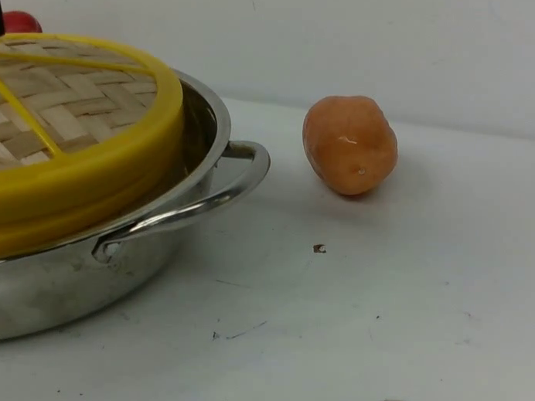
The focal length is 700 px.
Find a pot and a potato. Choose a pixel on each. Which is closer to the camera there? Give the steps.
Pot: at (3, 293), depth ≈ 30.1 cm
Potato: at (351, 144), depth ≈ 41.1 cm
Compare the depths: 30.1 < 41.1
Answer: pot
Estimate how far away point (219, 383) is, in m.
0.322
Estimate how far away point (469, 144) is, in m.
0.503
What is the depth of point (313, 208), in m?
0.436
